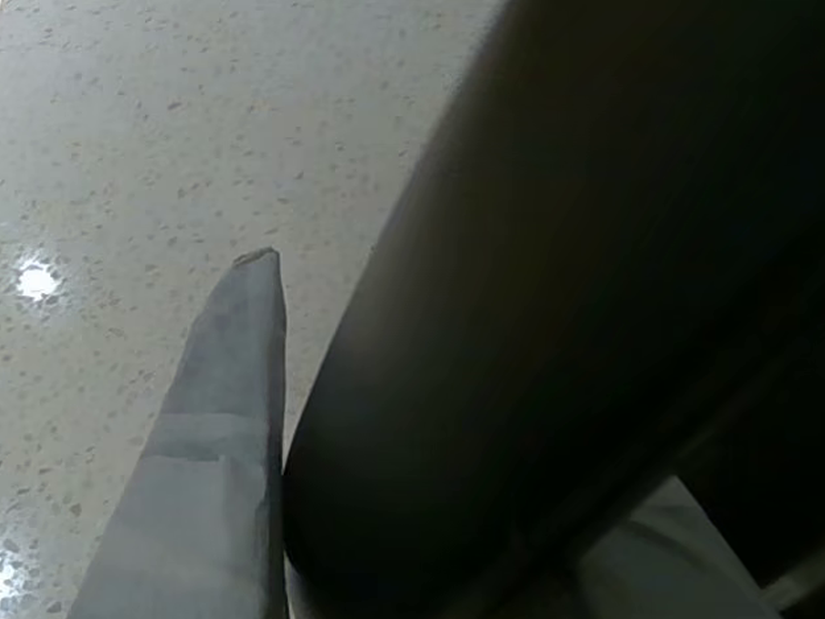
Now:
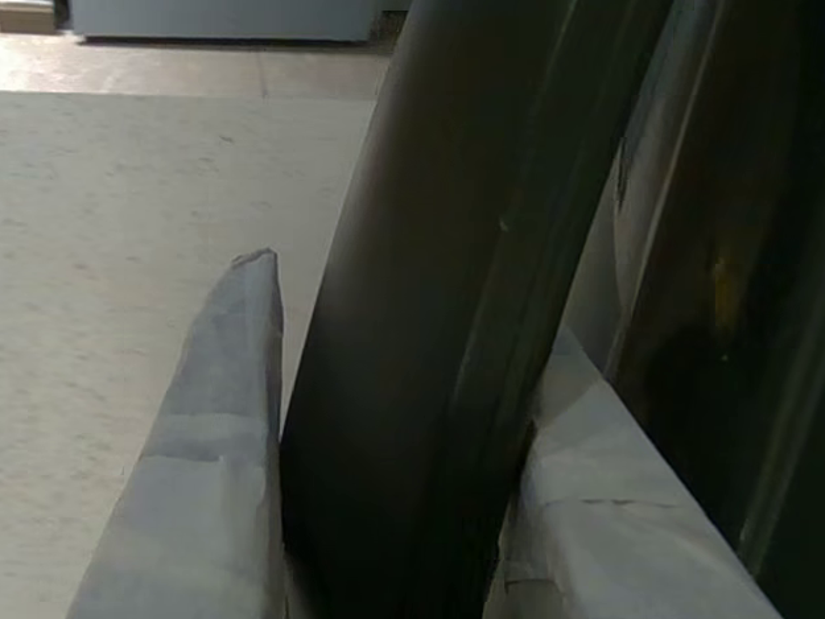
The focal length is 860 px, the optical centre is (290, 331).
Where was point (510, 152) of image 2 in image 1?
moved
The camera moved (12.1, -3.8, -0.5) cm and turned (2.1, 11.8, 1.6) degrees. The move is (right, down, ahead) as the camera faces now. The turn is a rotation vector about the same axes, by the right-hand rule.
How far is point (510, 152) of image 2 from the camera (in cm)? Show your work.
Match in image 1: it moved, so can't triangulate
Depth by eye ≈ 9.0 cm
